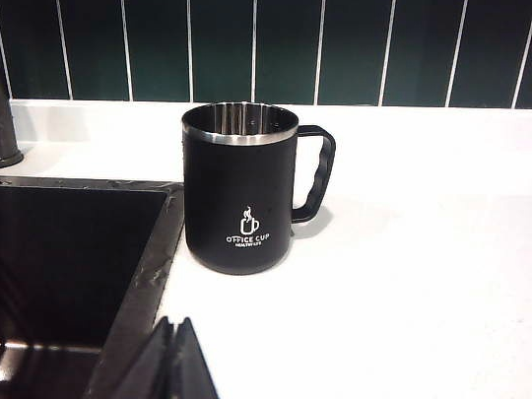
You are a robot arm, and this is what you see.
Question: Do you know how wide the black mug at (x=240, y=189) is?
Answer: approx. 11.4 centimeters

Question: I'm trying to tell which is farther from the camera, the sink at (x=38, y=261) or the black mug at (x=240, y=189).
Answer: the sink

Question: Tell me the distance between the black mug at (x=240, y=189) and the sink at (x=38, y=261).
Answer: approx. 29.7 centimeters

